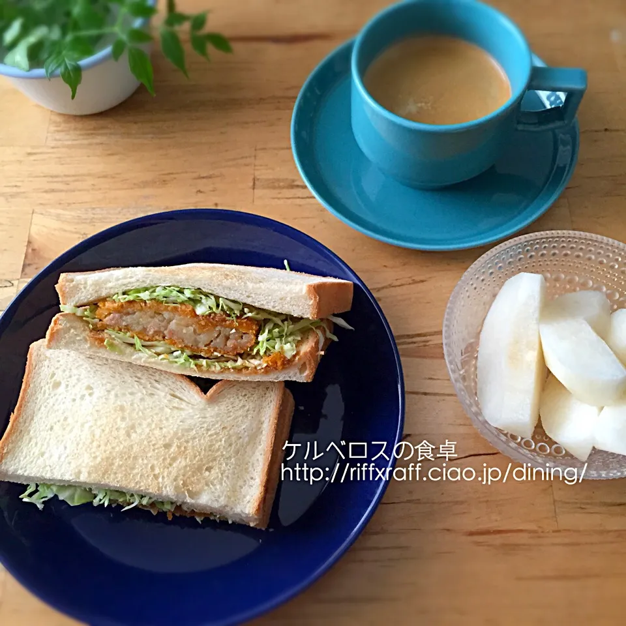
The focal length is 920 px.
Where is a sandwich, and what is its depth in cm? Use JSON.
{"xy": [203, 318], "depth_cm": 43.8}
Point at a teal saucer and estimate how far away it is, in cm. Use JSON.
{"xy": [417, 207], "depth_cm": 46.7}
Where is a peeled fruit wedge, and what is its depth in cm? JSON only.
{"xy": [512, 356], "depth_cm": 40.6}
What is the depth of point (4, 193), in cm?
49.4
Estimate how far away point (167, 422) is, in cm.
42.8
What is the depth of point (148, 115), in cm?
50.9
